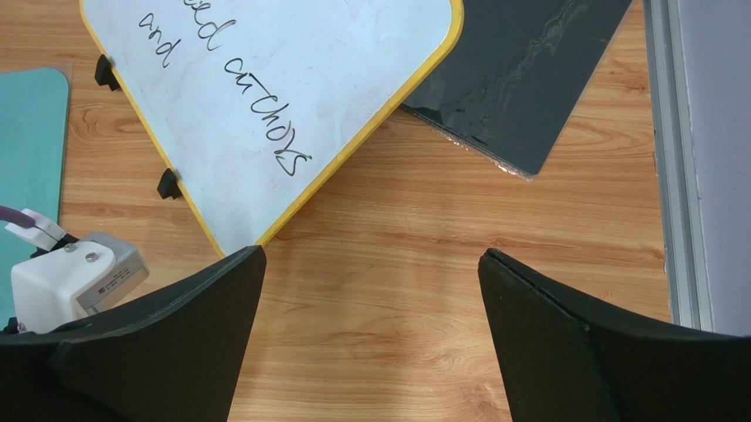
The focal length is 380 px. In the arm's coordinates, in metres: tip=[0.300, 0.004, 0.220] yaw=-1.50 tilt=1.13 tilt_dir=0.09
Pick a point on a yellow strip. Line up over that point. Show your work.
Yellow strip: at (444, 48)
Spot straight below the gripper: (383, 283)
Gap right in the picture ≈ 0.040 m
Gap up in the picture ≈ 0.120 m
Picture right, in the arm's axes = (cos(yaw), sin(yaw)) = (cos(-1.50), sin(-1.50)) = (0.071, -0.997)
Picture up, in the arm's axes = (-sin(yaw), cos(yaw)) = (0.997, 0.071)
Move = gap right × picture right + gap up × picture up = 0.040 × (0.071, -0.997) + 0.120 × (0.997, 0.071) = (0.122, -0.031) m
Goal = tip + move = (0.300, 0.004) + (0.122, -0.031) = (0.422, -0.027) m
Length of the move = √(0.122² + (-0.031)²) = 0.126 m
Lined up to begin with (within 0.02 m)? 0.126 ≥ 0.02, so no
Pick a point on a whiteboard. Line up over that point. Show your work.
Whiteboard: at (264, 81)
Spot straight below the gripper: (383, 283)
Gap right in the picture ≈ -0.085 m
Gap up in the picture ≈ 0.145 m
Picture right, in the arm's axes = (cos(yaw), sin(yaw)) = (cos(-1.50), sin(-1.50)) = (0.071, -0.997)
Picture up, in the arm's axes = (-sin(yaw), cos(yaw)) = (0.997, 0.071)
Move = gap right × picture right + gap up × picture up = -0.085 × (0.071, -0.997) + 0.145 × (0.997, 0.071) = (0.139, 0.095) m
Goal = tip + move = (0.300, 0.004) + (0.139, 0.095) = (0.439, 0.099) m
Length of the move = √(0.139² + 0.095²) = 0.168 m
Lined up to begin with (within 0.02 m)? 0.168 ≥ 0.02, so no
